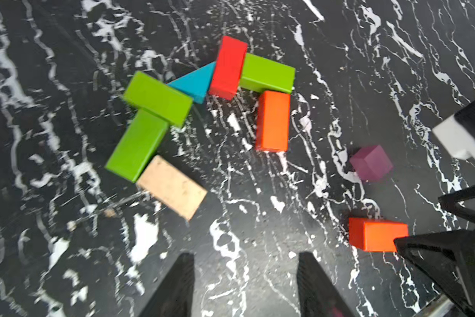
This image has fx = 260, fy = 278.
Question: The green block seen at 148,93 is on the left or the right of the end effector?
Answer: Left, judging by the image.

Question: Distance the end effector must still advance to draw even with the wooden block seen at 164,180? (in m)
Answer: Still 0.13m.

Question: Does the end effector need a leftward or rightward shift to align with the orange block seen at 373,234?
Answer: Right!

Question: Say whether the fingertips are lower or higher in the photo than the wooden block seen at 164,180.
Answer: In the photo, the fingertips appear lower than the wooden block seen at 164,180.

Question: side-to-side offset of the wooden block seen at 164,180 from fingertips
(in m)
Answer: About 0.08m left, I think.

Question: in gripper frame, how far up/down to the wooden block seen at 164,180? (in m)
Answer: You'd move 0.07m down.

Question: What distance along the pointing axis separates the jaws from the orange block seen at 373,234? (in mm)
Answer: Around 136mm forward.

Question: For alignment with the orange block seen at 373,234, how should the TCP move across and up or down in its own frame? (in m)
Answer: Go 0.14m right and 0.14m down.

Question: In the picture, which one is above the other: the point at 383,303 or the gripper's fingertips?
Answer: In the picture, the gripper's fingertips are above the point at 383,303.

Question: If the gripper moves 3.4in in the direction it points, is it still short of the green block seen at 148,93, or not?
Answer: yes

